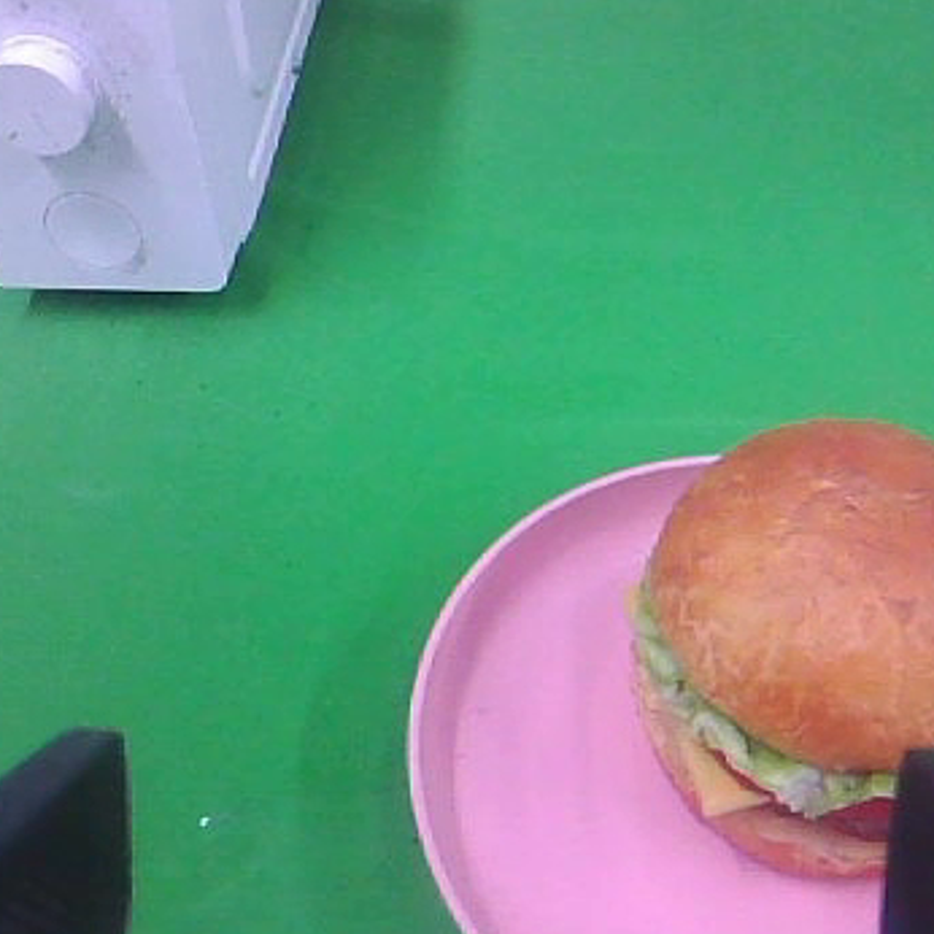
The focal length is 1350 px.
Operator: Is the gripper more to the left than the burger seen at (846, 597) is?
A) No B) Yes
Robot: B
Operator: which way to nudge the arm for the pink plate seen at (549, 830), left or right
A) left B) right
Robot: B
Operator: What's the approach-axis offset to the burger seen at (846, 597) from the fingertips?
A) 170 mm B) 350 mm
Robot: A
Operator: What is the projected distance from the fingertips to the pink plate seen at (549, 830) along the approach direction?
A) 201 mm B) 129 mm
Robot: A
